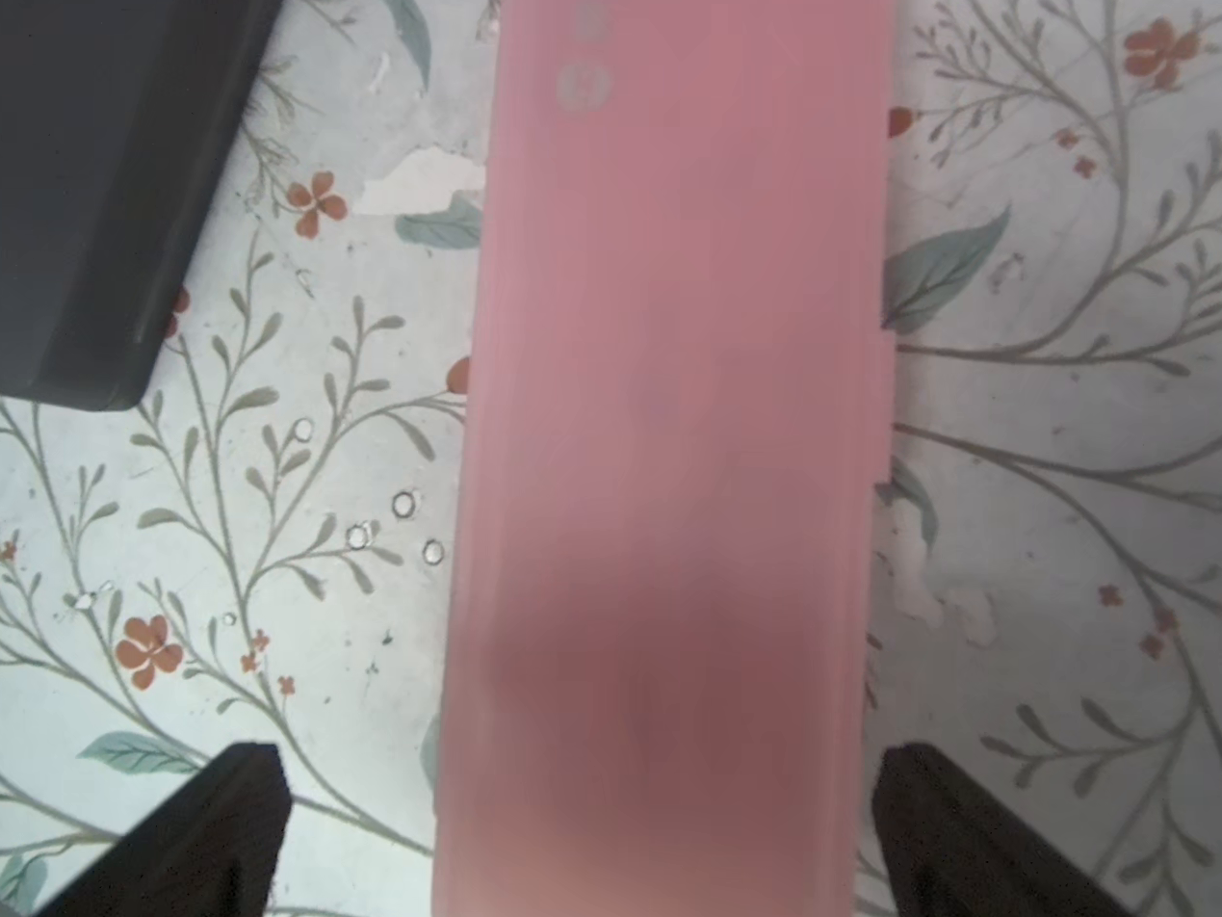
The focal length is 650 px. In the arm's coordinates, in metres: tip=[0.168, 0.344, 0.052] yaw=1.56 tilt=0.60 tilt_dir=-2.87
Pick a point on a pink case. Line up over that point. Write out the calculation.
Pink case: pixel (680, 349)
Going straight down, the gripper lands at: (612, 719)
Error right in the picture ≈ 0.013 m
Error up in the picture ≈ 0.068 m
Picture right, in the arm's axes = (cos(yaw), sin(yaw)) = (cos(1.56), sin(1.56)) = (0.011, 1.000)
Picture up, in the arm's axes = (-sin(yaw), cos(yaw)) = (-1.000, 0.011)
Move = error right * picture right + error up * picture up = 0.013 * (0.011, 1.000) + 0.068 * (-1.000, 0.011) = (-0.068, 0.014) m
Goal = tip + move = (0.168, 0.344) + (-0.068, 0.014) = (0.100, 0.358) m
Length of the move = sqrt((-0.068)^2 + 0.014^2) = 0.069 m
Lined up to begin with (within 0.02 m)? 0.069 >= 0.02, so no
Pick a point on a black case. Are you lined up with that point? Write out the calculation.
Black case: pixel (25, 193)
Going straight down, the gripper lands at: (612, 719)
Error right in the picture ≈ -0.124 m
Error up in the picture ≈ 0.099 m
Picture right, in the arm's axes = (cos(yaw), sin(yaw)) = (cos(1.56), sin(1.56)) = (0.011, 1.000)
Picture up, in the arm's axes = (-sin(yaw), cos(yaw)) = (-1.000, 0.011)
Move = error right * picture right + error up * picture up = -0.124 * (0.011, 1.000) + 0.099 * (-1.000, 0.011) = (-0.100, -0.123) m
Goal = tip + move = (0.168, 0.344) + (-0.100, -0.123) = (0.068, 0.221) m
Length of the move = sqrt((-0.100)^2 + (-0.123)^2) = 0.159 m
Lined up (within 0.02 m)? 0.159 >= 0.02, so no
